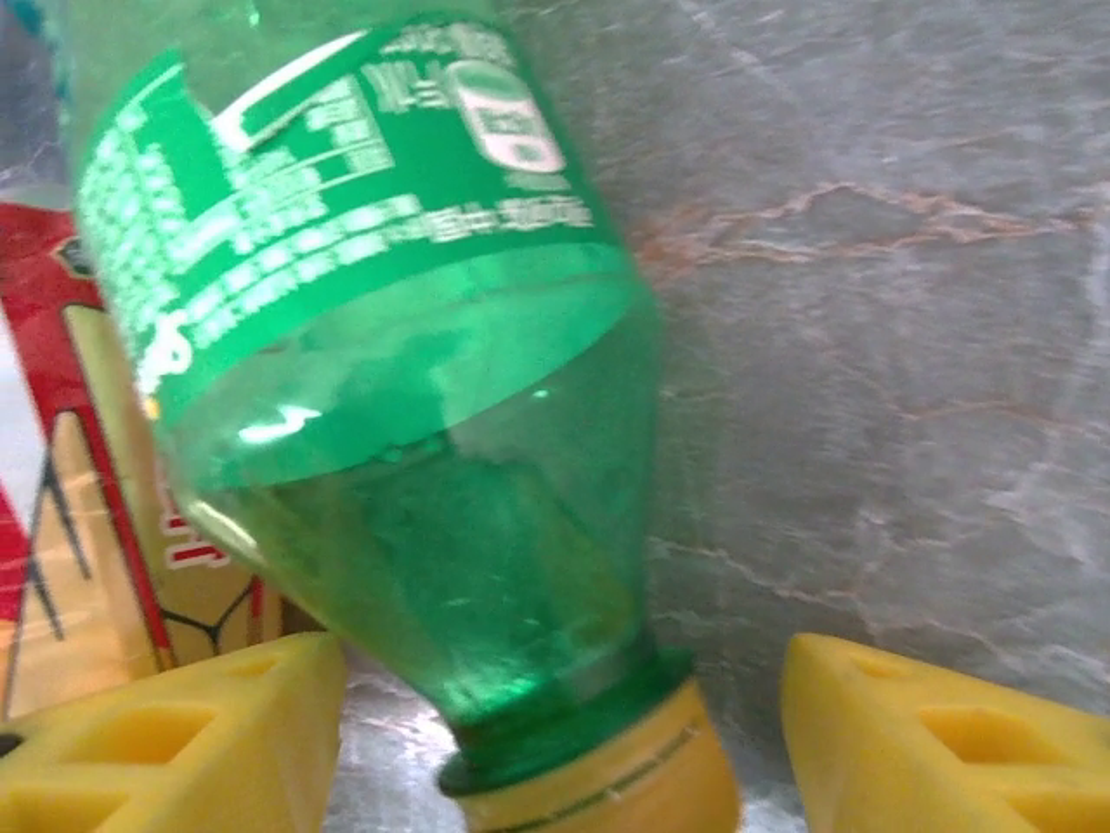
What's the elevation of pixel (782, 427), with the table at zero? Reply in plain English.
It's 0mm up.
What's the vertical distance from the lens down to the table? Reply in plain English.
The camera is at 107mm.
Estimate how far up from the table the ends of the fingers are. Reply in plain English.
I'd estimate 17mm.
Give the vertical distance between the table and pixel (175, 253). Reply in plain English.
It's 59mm up.
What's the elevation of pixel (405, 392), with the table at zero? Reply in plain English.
Its height is 54mm.
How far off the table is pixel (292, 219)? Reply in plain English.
Its height is 57mm.
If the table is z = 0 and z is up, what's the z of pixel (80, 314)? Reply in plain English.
It's 46mm up.
